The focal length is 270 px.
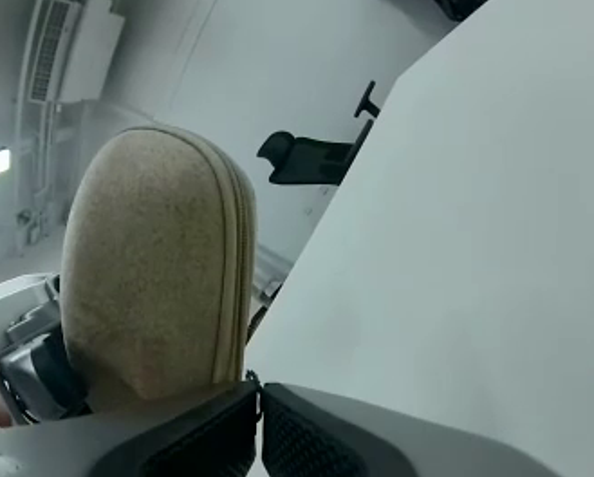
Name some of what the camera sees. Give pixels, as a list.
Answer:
- white table (560,215)
- case (159,257)

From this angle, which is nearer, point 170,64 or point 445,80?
point 445,80

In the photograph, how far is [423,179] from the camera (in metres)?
0.282

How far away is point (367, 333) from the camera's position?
22.8 centimetres

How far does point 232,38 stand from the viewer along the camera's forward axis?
2.028m

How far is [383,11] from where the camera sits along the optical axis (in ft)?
5.994

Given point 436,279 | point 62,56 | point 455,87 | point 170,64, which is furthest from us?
point 170,64

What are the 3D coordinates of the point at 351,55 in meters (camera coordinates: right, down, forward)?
(0.470, -1.496, 2.030)

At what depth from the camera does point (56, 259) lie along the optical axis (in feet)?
8.450

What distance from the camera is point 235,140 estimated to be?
2473 millimetres

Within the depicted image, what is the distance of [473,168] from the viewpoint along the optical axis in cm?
21.4

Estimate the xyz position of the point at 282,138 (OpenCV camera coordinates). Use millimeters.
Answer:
(-83, -627, 1665)

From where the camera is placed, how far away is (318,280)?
15.26 inches

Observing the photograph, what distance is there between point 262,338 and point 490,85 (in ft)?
1.542

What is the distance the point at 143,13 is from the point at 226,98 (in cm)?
119.3

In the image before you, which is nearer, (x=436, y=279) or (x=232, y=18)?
(x=436, y=279)

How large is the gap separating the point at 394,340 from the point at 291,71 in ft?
8.036

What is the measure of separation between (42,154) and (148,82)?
135.2 cm
